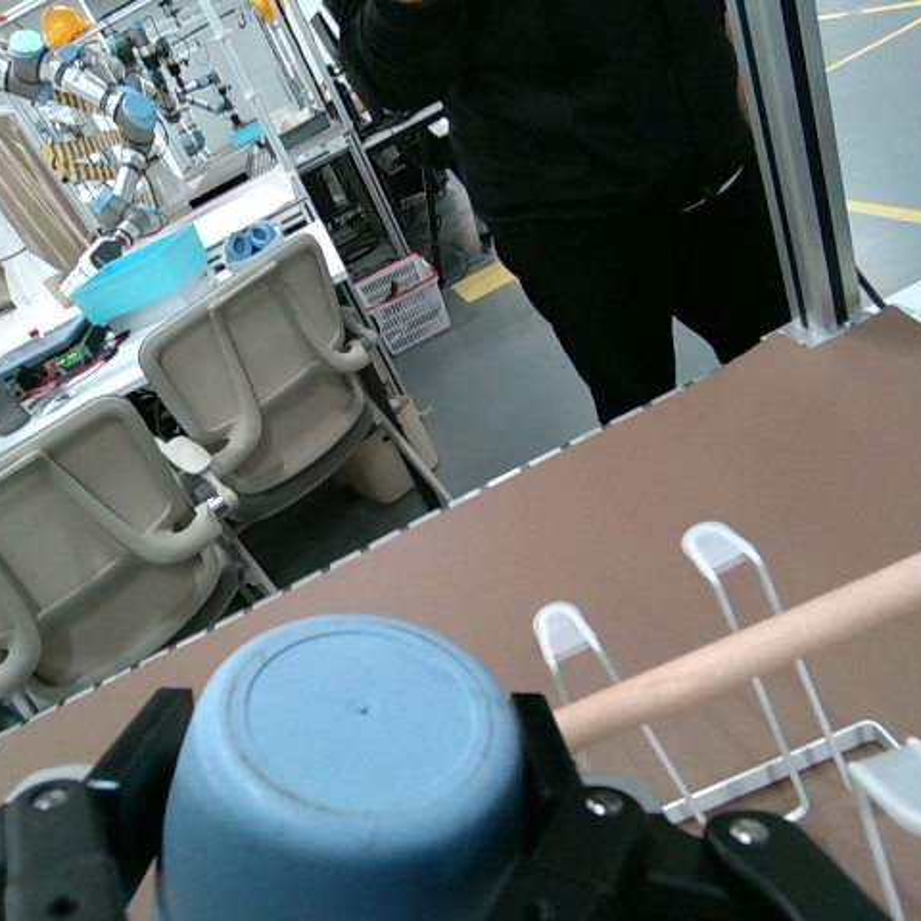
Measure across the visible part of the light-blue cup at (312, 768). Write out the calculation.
Real size ≈ 5.6 cm
Endpoints: (177, 768), (520, 768)
Apparent size = 520 − 177 = 343 px
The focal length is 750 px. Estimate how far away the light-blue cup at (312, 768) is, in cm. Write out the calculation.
Distance = focal length × real size / apparent size = 750 × 5.6 / 343 = 12.2 cm
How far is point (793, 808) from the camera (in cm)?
33.5
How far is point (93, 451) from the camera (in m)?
1.10
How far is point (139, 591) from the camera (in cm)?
122.4
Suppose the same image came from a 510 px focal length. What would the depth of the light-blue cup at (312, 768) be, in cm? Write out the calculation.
Distance = focal length × real size / apparent size = 510 × 5.6 / 343 = 8.3 cm
